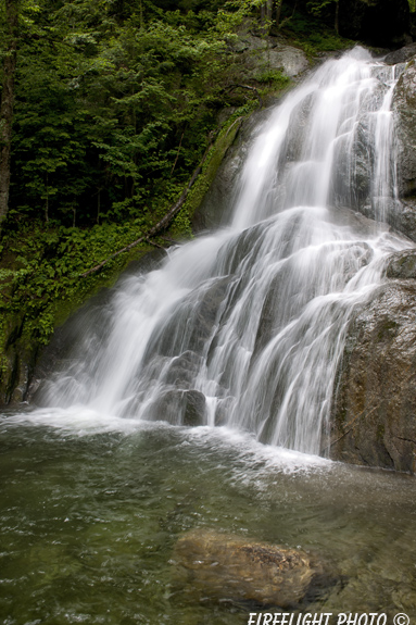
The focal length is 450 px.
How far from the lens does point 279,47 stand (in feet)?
50.6

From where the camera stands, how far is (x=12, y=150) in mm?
10968

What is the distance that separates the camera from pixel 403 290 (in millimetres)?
5574

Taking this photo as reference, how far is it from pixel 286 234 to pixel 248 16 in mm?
13157

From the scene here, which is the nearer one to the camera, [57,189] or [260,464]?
[260,464]

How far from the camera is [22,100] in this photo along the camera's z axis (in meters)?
11.3

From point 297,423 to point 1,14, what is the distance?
10.1 m

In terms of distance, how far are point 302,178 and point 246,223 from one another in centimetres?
166

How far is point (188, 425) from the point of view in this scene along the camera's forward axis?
6.65m

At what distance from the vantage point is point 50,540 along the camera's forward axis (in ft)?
12.0

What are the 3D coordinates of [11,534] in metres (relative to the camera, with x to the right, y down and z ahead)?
(-1.63, 1.84, 3.75)

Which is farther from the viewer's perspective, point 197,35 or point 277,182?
point 197,35

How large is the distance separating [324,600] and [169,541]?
4.17 feet

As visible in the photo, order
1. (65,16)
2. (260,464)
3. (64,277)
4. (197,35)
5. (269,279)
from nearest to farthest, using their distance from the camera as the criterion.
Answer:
1. (260,464)
2. (269,279)
3. (64,277)
4. (65,16)
5. (197,35)

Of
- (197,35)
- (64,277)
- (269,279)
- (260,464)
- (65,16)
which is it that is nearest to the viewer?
(260,464)

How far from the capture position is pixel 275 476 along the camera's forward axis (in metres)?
4.81

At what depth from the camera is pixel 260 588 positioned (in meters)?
2.99

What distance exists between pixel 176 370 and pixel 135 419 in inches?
39.8

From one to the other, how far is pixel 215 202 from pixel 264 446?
7.37 metres

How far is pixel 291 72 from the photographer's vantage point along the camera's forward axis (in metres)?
14.3

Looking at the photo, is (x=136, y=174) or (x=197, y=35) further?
(x=197, y=35)

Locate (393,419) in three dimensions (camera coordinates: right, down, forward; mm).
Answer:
(2031, 1163, 4914)

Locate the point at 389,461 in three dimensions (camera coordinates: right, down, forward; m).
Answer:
(1.96, 1.61, 4.87)
